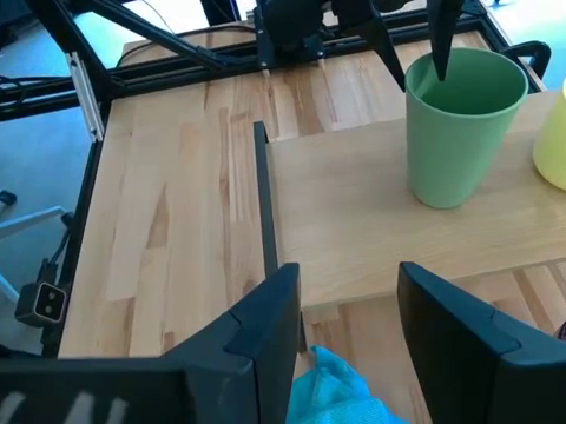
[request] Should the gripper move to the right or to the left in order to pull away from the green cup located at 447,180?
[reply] Left.
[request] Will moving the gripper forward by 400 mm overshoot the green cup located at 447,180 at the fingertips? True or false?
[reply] True.
